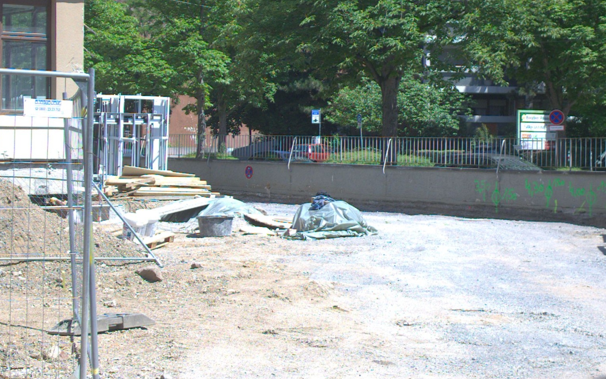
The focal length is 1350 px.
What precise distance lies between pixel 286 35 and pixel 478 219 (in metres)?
12.7

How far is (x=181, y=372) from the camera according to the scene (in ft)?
31.6

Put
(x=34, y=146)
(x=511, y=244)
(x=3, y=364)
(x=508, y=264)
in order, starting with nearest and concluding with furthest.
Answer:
1. (x=3, y=364)
2. (x=508, y=264)
3. (x=511, y=244)
4. (x=34, y=146)

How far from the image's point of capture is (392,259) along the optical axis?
1947 centimetres

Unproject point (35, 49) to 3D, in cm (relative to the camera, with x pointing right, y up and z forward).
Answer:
(-576, 298, 2904)

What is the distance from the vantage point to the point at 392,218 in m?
30.4

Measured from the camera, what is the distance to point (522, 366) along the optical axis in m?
10.4

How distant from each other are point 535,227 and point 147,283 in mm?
13236

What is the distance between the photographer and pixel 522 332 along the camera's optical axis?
12.7 m

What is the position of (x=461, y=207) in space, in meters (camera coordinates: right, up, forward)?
(3.90, -0.43, 33.31)

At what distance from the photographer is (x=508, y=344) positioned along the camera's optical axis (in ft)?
38.8

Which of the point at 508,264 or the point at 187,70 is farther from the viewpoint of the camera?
the point at 187,70

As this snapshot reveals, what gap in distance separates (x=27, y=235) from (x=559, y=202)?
55.0 ft

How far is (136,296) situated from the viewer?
1420 cm

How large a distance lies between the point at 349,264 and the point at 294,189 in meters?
19.9

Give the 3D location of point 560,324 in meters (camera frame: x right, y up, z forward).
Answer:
(2.53, -1.31, 13.32)

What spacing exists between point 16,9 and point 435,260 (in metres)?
13.0

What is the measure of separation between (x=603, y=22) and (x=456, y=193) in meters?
24.2

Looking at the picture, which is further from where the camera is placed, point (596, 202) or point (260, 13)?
point (260, 13)

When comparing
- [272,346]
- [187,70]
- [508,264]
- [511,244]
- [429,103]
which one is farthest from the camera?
[429,103]

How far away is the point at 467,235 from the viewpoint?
81.6 ft

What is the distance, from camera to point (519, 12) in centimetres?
3868

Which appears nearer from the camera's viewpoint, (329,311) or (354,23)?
(329,311)
